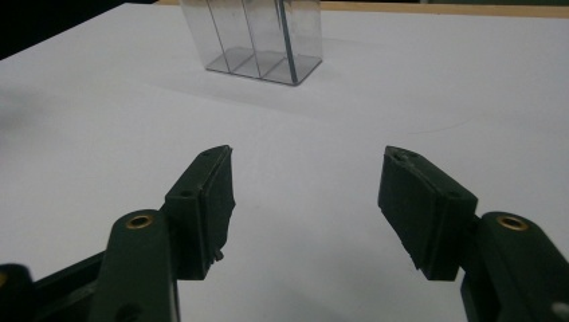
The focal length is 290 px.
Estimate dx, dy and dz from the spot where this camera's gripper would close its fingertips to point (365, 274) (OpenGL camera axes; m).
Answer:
(0.033, -0.049, -0.035)

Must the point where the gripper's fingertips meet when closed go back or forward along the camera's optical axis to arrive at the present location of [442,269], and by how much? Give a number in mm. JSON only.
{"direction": "back", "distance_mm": 35}

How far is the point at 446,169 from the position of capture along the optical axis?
0.183 m

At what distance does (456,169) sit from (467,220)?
127 mm

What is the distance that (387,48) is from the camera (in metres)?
0.304

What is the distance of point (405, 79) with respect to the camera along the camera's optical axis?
25.9 cm

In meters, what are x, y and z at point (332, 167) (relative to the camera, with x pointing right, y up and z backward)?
(0.034, -0.004, -0.201)

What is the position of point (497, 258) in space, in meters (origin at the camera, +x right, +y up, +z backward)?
(0.044, -0.020, -0.060)

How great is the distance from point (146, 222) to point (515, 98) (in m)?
0.264

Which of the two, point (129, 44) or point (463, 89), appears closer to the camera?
point (463, 89)

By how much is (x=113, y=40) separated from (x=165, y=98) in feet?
0.790

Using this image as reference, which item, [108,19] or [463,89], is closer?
[463,89]

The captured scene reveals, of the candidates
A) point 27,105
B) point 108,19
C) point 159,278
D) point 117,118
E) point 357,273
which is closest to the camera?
point 159,278

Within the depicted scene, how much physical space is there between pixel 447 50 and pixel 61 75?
469 millimetres

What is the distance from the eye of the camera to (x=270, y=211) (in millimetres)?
183

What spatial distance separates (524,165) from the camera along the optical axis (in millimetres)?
176

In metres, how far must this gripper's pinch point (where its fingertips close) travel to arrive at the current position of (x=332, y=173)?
0.088

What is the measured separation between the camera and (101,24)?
20.44 inches

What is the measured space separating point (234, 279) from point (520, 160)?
18.6 centimetres

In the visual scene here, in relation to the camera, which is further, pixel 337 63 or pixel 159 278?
pixel 337 63

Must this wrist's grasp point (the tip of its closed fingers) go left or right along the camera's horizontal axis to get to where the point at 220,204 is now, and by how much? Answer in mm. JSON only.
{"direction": "left", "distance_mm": 28}

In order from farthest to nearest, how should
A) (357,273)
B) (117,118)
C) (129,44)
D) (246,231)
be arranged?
(129,44), (117,118), (246,231), (357,273)

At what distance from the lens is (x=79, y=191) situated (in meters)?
0.223

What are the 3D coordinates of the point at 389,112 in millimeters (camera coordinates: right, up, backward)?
(85, 40, -231)

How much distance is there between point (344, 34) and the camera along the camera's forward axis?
0.346 metres

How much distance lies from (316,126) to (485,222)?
0.565ft

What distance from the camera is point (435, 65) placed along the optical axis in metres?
0.269
